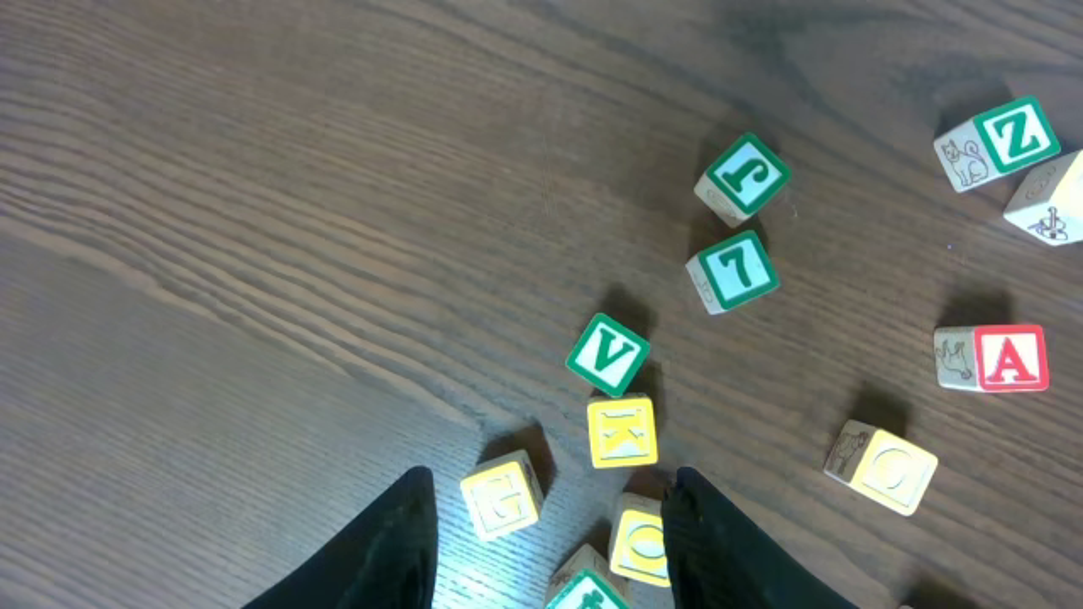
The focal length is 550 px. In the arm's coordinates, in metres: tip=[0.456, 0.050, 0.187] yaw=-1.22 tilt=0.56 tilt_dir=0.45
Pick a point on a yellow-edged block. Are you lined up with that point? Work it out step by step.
Yellow-edged block: at (501, 491)
Going straight down, the gripper lands at: (566, 407)
Error right in the image: about -0.030 m
Error up in the image: about -0.037 m
Image right, in the arm's axes = (cos(yaw), sin(yaw)) = (cos(-1.22), sin(-1.22)) = (0.344, -0.939)
Image up, in the arm's axes = (-sin(yaw), cos(yaw)) = (0.939, 0.344)
Move = error right * image right + error up * image up = -0.030 * (0.344, -0.939) + (-0.037) * (0.939, 0.344) = (-0.045, 0.015) m
Target = tip + move = (0.456, 0.050) + (-0.045, 0.015) = (0.411, 0.065) m
Length of the move = sqrt((-0.045)^2 + 0.015^2) = 0.047 m
Lined up (within 0.02 m)? 0.047 >= 0.02, so no
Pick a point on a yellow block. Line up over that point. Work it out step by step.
Yellow block: at (618, 416)
Going straight down, the gripper lands at: (566, 407)
Error right in the image: about 0.025 m
Error up in the image: about -0.002 m
Image right, in the arm's axes = (cos(yaw), sin(yaw)) = (cos(-1.22), sin(-1.22)) = (0.344, -0.939)
Image up, in the arm's axes = (-sin(yaw), cos(yaw)) = (0.939, 0.344)
Move = error right * image right + error up * image up = 0.025 * (0.344, -0.939) + (-0.002) * (0.939, 0.344) = (0.007, -0.024) m
Target = tip + move = (0.456, 0.050) + (0.007, -0.024) = (0.463, 0.026) m
Length of the move = sqrt(0.007^2 + (-0.024)^2) = 0.025 m
Lined up before the move (within 0.02 m)? 0.025 >= 0.02, so no
